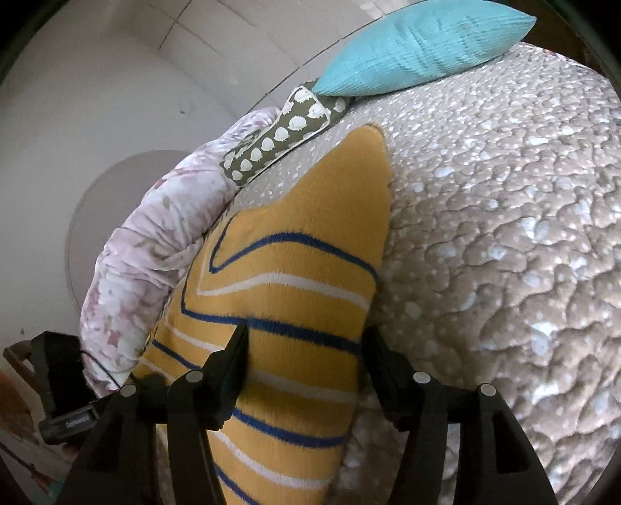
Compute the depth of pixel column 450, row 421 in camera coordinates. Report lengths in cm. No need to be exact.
6

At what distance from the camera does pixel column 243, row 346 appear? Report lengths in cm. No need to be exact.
10

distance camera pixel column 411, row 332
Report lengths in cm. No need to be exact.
11

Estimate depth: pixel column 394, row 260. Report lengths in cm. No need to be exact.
15

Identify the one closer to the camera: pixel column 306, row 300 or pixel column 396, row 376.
pixel column 396, row 376

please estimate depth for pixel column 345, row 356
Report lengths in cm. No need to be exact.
10

